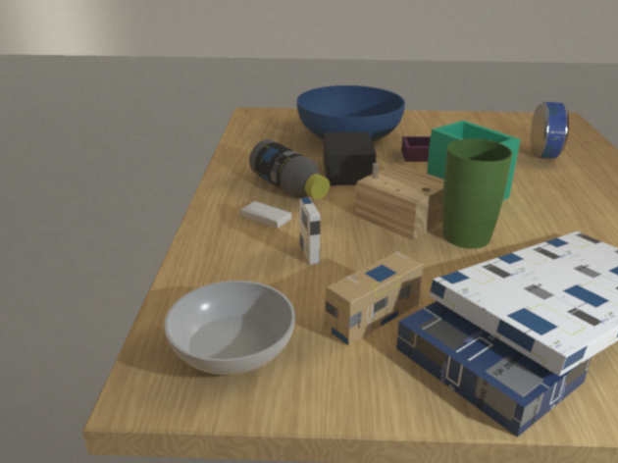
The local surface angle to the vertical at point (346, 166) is 0 deg.
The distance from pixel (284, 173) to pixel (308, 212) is 6.2 inches.
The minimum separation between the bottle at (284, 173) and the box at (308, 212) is 3.3 inches.
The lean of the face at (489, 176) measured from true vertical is 1 deg.
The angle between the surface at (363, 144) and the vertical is 90 deg.
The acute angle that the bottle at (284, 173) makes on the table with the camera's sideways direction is 53 deg.
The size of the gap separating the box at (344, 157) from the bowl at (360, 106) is 0.6 inches.
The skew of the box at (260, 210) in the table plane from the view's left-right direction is 34 deg.
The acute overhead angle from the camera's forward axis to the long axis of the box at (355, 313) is 49 deg.
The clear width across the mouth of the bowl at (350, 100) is 6.7 inches.
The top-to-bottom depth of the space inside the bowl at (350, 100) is 2.4 inches.
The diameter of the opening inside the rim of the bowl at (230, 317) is 4.2 inches.
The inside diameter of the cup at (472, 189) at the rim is 2.6 inches.
